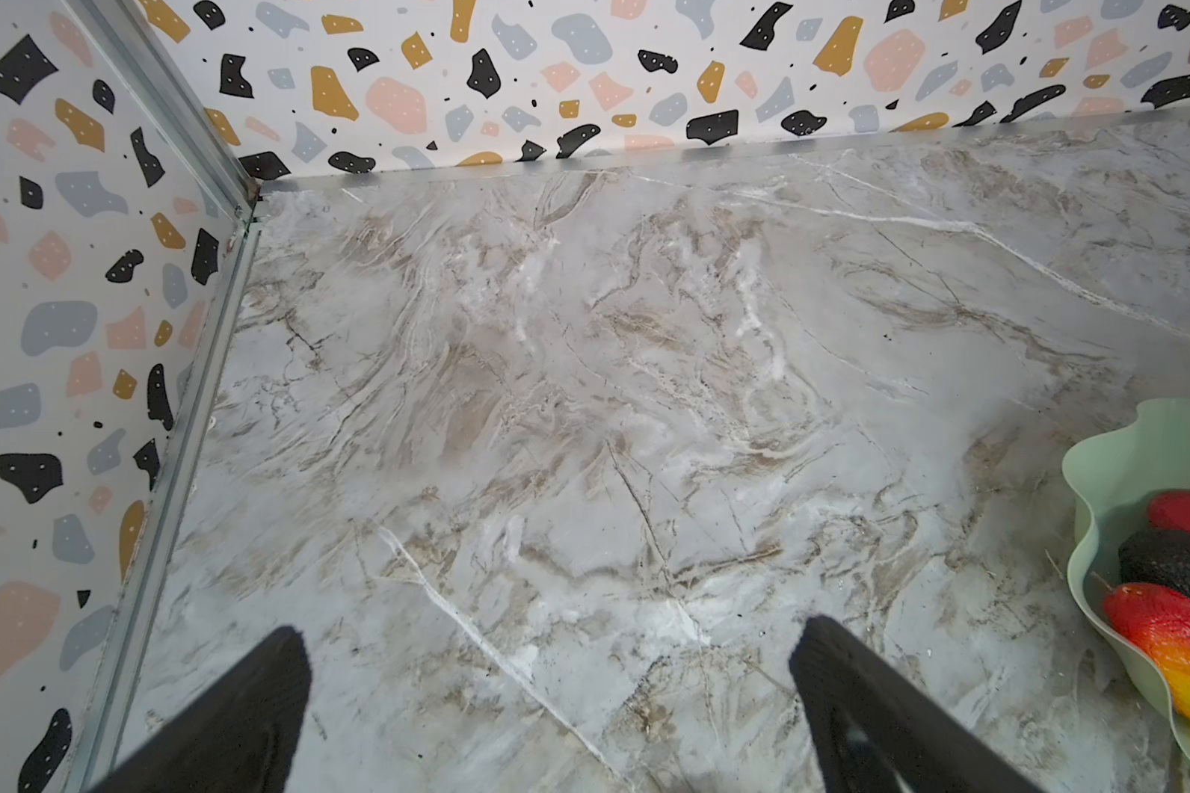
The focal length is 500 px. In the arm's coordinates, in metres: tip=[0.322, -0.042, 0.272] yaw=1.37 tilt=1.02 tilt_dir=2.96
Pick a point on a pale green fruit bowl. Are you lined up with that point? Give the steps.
Pale green fruit bowl: pixel (1135, 467)
Where the gripper would land if lowered vertically: (566, 684)
Offset right in the picture: about 0.375 m
Offset up in the picture: about 0.107 m
Picture right, in the arm's axes = (cos(yaw), sin(yaw)) = (cos(1.37), sin(1.37)) = (0.199, 0.980)
Picture up, in the arm's axes = (-sin(yaw), cos(yaw)) = (-0.980, 0.199)
Move = offset right * picture right + offset up * picture up = 0.375 * (0.199, 0.980) + 0.107 * (-0.980, 0.199) = (-0.030, 0.389) m
New position = tip + move = (0.322, -0.042) + (-0.030, 0.389) = (0.292, 0.347) m
Length of the move = sqrt((-0.030)^2 + 0.389^2) = 0.390 m
Lined up (within 0.02 m)? 0.390 >= 0.02, so no
